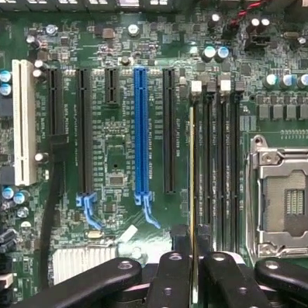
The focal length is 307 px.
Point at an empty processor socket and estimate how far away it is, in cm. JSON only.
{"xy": [295, 203], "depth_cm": 23.3}
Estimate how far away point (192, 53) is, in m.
0.227
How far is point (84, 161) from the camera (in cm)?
21.6
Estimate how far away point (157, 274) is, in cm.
9.5
